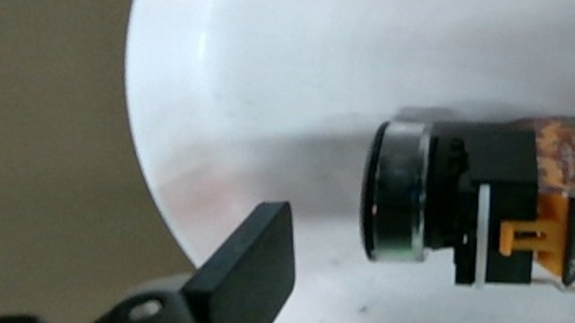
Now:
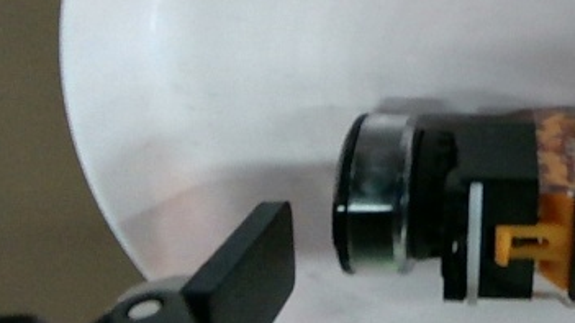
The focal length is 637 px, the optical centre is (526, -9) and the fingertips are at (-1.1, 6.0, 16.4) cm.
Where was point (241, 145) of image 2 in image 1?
[273, 146]
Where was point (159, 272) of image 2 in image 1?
[199, 254]
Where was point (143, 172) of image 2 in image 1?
[188, 171]
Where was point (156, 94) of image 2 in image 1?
[201, 103]
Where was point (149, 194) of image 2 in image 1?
[192, 189]
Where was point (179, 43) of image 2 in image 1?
[223, 60]
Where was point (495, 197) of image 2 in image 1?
[500, 196]
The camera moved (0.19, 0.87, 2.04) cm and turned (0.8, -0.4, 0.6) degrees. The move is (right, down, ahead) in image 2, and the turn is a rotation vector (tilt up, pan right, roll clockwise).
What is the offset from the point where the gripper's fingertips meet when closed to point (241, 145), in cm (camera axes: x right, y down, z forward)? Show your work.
In image 1: (273, 146)
Lens distortion: small
Without the rotation = (273, 146) rotated by (-0.8, 0.4, -0.6) degrees = (279, 158)
Shift in x = 279 - 241 = 38 px
Pixels from centre = 279 - 526 = -247 px
Depth = (focal length × move right - pixels from centre × move ahead) / shift = (637 × 0.19 - (-247) × 2.04) / 38 = (121.03 - (-503.88)) / 38 = 624.91 / 38 = 16.4 cm
Right of the camera = (x - centre x) × depth / focal length = (241 - 526) × 16.4 / 637 = -7.3 cm
Down from the camera = (y - centre y) × depth / focal length = (145 - (-9)) × 16.4 / 637 = 4.0 cm
Offset = (right, down, depth) - fingertips = (-7.3, 4.0, 16.4) - (-1.1, 6.0, 16.4) = (-6.2, -2.0, 0.0) cm
Between the fingers? no
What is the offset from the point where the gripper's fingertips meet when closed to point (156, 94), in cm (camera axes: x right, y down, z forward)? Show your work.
In image 1: (201, 103)
Lens distortion: small
Without the rotation = (201, 103) rotated by (-0.8, 0.4, -0.6) degrees = (207, 115)
Shift in x = 207 - 156 = 51 px
Pixels from centre = 207 - 526 = -319 px
Depth = (focal length × move right - pixels from centre × move ahead) / shift = (637 × 0.19 - (-319) × 2.04) / 51 = (121.03 - (-650.76)) / 51 = 771.79 / 51 = 15.1 cm
Right of the camera = (x - centre x) × depth / focal length = (156 - 526) × 15.1 / 637 = -8.8 cm
Down from the camera = (y - centre y) × depth / focal length = (94 - (-9)) × 15.1 / 637 = 2.4 cm
Offset = (right, down, depth) - fingertips = (-8.8, 2.4, 15.1) - (-1.1, 6.0, 16.4) = (-7.7, -3.6, -1.3) cm
Between the fingers? no
